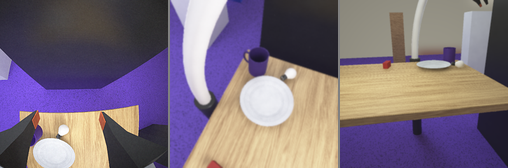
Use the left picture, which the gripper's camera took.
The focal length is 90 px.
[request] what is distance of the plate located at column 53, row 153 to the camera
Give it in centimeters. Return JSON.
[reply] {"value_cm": 36.2}
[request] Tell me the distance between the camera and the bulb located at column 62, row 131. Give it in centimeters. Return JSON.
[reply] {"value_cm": 36.6}
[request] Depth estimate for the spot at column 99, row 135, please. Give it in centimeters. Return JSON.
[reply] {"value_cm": 44.0}
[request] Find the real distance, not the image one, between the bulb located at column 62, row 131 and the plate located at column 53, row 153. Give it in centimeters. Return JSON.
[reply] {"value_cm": 17.7}
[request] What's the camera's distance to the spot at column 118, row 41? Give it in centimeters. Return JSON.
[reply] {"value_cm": 30.2}
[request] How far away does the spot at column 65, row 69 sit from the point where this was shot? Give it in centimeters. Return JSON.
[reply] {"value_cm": 53.6}
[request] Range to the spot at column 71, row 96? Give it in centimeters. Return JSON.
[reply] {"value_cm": 118.1}
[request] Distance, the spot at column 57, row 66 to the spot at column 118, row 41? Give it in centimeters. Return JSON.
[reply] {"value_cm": 34.3}
